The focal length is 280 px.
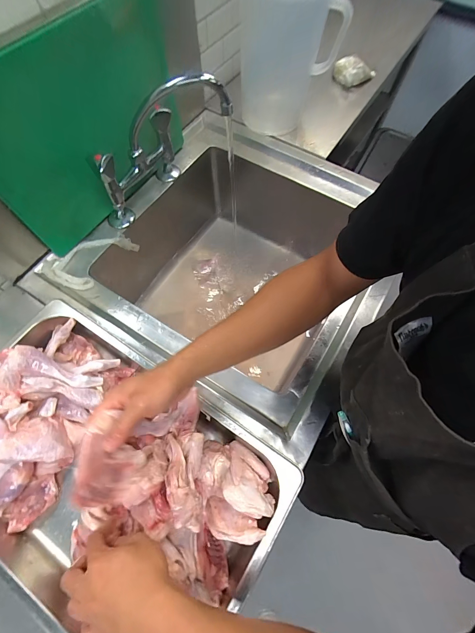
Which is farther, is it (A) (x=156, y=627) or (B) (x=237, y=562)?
(B) (x=237, y=562)

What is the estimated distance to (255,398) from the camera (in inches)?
20.40

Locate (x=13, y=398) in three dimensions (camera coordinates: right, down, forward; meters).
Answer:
(-0.334, 0.121, 0.421)

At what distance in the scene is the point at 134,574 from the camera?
0.291 meters

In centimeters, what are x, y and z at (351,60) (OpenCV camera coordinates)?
(33.1, -73.9, 82.0)

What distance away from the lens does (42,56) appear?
470 millimetres

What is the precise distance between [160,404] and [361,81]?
1086mm

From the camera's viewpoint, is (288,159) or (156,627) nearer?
(156,627)

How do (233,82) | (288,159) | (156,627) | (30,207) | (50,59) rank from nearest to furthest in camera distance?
(156,627), (50,59), (30,207), (288,159), (233,82)

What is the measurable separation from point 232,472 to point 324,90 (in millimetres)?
1002

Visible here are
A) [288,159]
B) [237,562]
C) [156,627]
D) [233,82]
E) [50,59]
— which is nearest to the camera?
[156,627]

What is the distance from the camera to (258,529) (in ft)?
1.213

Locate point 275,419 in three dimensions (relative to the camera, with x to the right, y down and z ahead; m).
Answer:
(0.068, 0.182, 0.503)

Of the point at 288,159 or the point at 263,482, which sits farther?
the point at 288,159

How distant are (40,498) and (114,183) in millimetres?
575

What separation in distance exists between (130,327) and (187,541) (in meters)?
0.371

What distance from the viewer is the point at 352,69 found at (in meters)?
0.826

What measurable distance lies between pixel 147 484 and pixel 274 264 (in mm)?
709

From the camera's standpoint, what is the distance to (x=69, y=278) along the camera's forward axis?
60.6cm

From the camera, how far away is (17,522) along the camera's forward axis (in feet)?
1.363

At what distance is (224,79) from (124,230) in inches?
22.42

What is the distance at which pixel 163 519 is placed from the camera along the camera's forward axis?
0.377 m

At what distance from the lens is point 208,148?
0.775m
